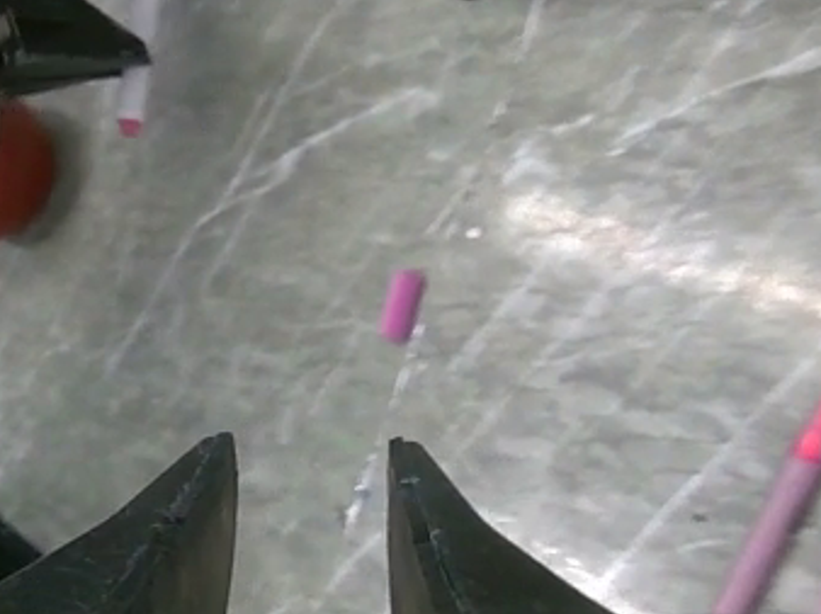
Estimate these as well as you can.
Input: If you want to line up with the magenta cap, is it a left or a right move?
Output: Right.
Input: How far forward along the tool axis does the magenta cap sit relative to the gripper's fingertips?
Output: Around 20.3 centimeters.
